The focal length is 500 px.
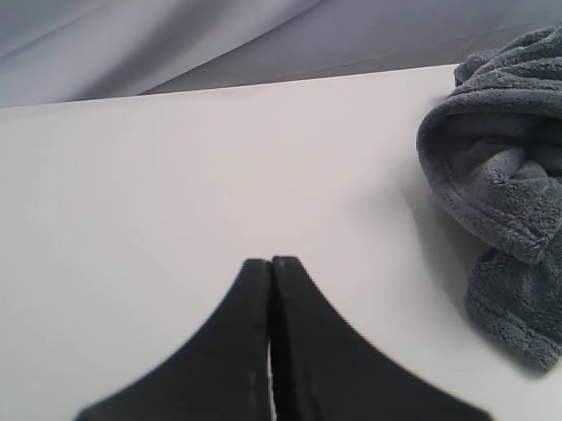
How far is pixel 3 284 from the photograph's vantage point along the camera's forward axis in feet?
1.319

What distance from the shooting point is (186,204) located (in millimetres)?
466

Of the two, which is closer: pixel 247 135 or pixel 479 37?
pixel 247 135

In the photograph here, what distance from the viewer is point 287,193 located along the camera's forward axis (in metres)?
0.463

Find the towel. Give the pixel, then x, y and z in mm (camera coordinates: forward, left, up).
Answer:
(517, 187), at (324, -151, 15)

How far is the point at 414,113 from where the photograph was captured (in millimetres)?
566

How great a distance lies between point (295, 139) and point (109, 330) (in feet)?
0.940

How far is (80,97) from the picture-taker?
1.071 metres

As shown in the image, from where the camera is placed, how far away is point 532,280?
12.29 inches

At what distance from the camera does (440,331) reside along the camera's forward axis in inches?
12.83

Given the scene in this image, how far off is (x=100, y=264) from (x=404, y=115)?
360 millimetres

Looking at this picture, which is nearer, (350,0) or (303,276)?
(303,276)

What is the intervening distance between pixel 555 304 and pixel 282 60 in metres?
0.881

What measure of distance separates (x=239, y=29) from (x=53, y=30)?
0.378 m

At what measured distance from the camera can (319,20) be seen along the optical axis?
3.416 ft

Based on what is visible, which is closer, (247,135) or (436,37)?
(247,135)

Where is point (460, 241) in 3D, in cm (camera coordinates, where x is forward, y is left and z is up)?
(38.9, -13.7, -2.3)

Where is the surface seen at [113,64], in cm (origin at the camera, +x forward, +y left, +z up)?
(103.7, 35.5, 31.0)
